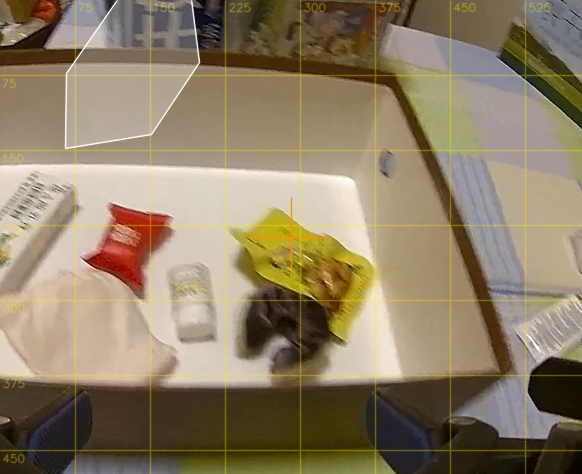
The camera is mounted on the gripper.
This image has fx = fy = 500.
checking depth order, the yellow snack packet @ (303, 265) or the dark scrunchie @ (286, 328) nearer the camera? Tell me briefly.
Closer: the dark scrunchie
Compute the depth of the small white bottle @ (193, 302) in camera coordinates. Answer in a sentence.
That's 31.3 cm.
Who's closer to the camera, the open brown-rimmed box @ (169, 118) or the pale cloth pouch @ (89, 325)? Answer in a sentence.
Pretty sure it's the pale cloth pouch.
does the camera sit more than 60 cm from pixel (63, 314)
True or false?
false
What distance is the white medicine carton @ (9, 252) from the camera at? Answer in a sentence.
The white medicine carton @ (9, 252) sits about 29.7 cm away.
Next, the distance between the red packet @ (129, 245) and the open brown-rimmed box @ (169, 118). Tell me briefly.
10.9 cm or so.
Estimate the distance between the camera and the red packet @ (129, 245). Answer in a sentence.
Its depth is about 32.7 cm.
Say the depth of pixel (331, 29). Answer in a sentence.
The depth is 46.1 cm.
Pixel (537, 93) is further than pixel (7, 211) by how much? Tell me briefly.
35.4 cm behind.
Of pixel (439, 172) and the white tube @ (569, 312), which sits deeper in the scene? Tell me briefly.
Farther: the white tube @ (569, 312)
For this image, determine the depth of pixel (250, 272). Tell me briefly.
About 36.4 cm.
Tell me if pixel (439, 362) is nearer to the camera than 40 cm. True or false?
true
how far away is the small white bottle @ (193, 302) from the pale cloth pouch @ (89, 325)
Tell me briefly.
Estimated: 7.3 cm.
